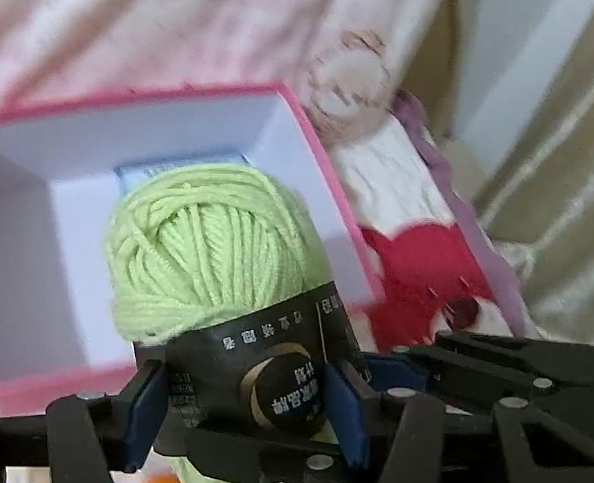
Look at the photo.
depth of pixel (x=315, y=415)
Measure in centimeters. Just the number. -> 13.9
Do you think pixel (x=484, y=314) or pixel (x=561, y=375) is closer to the camera? -> pixel (x=561, y=375)
Pixel (x=504, y=391) — depth? Measure in centimeters. Just the number. -> 17.7
Based on this photo, what's the distance between pixel (x=92, y=107) and pixel (x=484, y=314)? Measure in centimeters. Just the number. -> 42.1
Pixel (x=92, y=107) — depth? Measure in centimeters. Just the number. -> 36.0
Depth estimate for pixel (x=378, y=68), please. Measure in centimeters. Just the number. -> 49.8
In this picture, how far from the camera is pixel (x=73, y=363)? Measure in centimeters. Just the number. -> 35.8
